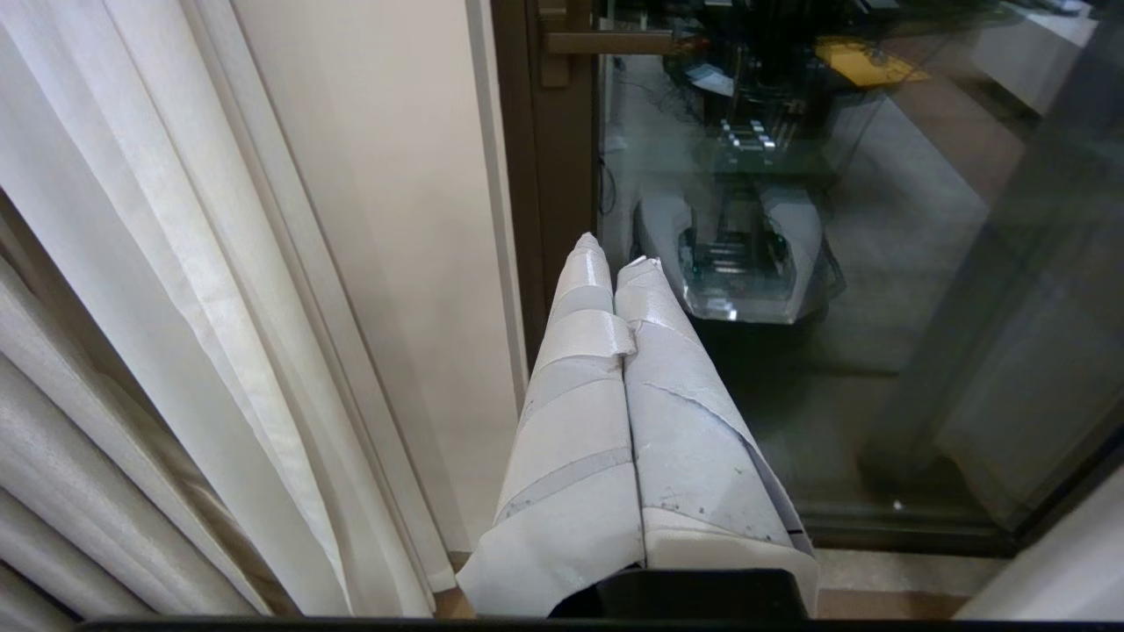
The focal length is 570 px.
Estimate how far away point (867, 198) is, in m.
0.68
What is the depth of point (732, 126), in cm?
63.2
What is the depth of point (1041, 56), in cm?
56.4
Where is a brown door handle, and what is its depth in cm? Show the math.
Location: (567, 38)
Edge pixels: (541, 43), (673, 43)
Apparent size = 673 - 541 = 132 px
Actual size ~ 12.6 cm
Depth = focal length * actual size / apparent size = 570 * 12.6 / 132 = 54.4 cm
